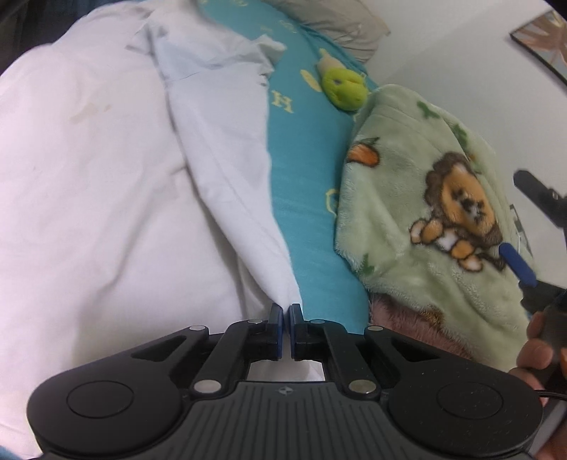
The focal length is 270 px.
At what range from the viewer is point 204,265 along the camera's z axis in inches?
7.90

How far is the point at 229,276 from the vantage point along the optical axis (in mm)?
210

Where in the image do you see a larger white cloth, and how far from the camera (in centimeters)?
(89, 184), 16.0 centimeters

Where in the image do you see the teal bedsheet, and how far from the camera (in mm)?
[305, 219], 311 mm

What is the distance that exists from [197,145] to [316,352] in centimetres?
21.6

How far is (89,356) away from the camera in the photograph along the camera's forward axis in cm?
12.2

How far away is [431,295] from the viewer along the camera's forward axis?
1.001ft

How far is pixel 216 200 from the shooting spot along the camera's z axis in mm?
213

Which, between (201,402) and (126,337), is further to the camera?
(126,337)

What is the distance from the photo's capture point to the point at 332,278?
0.303 m

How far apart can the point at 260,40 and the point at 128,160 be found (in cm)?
39.8

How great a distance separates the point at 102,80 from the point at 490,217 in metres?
0.533

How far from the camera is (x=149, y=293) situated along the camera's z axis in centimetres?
16.6

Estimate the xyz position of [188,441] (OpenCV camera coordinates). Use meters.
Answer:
(-0.020, 0.039, 0.040)

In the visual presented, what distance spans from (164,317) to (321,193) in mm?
262

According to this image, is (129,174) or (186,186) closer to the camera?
(129,174)

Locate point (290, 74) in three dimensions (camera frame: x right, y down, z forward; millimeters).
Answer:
(9, -365, 471)

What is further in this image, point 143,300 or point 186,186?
point 186,186

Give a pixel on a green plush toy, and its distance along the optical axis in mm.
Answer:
(344, 88), 539 mm

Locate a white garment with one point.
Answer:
(220,170)

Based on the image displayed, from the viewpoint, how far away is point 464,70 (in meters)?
0.769
